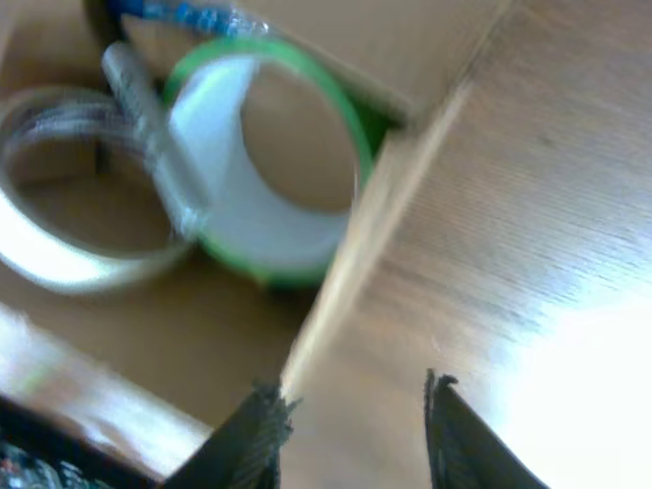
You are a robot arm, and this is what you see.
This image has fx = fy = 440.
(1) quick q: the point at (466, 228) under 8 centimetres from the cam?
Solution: No.
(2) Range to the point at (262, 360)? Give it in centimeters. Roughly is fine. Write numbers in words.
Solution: Twenty centimetres.
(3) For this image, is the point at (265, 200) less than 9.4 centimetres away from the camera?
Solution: No.
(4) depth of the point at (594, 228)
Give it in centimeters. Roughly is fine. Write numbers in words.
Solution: Seventeen centimetres.
